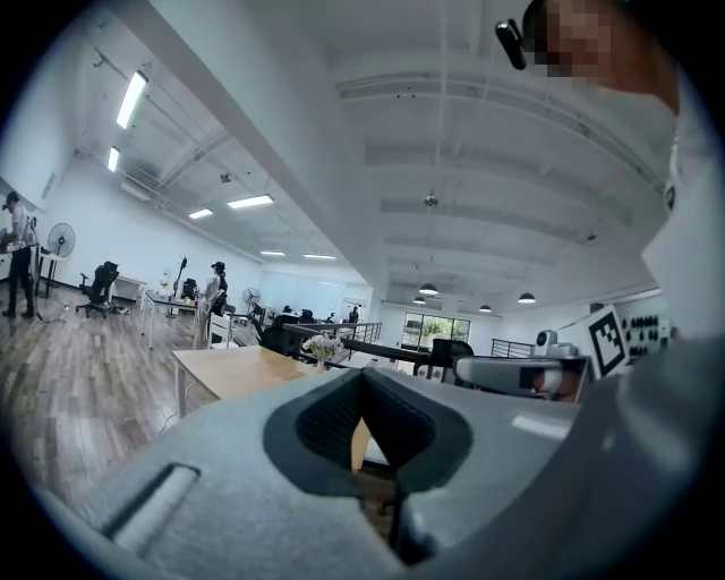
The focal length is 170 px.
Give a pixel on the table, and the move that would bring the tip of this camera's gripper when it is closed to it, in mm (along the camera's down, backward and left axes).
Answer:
(228, 368), offset (440, -699, 812)

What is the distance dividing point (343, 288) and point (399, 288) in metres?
2.173

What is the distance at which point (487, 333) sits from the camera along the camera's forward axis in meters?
5.803

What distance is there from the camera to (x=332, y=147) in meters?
1.541

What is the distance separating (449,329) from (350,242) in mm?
5414

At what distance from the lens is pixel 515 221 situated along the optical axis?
303.3cm

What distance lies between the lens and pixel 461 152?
78.24 inches

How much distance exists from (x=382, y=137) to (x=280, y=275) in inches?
226.14

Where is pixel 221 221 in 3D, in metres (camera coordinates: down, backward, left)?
(-2.205, -4.622, 4.793)

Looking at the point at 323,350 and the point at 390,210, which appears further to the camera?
the point at 390,210

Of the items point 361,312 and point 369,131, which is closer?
point 369,131

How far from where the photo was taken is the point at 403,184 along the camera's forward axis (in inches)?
116.35

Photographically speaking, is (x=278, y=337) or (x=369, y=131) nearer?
(x=278, y=337)

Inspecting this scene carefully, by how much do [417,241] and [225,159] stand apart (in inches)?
201.53

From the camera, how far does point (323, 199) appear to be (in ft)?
5.411

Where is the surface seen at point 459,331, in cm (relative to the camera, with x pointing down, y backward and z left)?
(174.5, -599.5, -372.7)

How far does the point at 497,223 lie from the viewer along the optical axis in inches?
125.82

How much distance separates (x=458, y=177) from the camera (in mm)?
2473
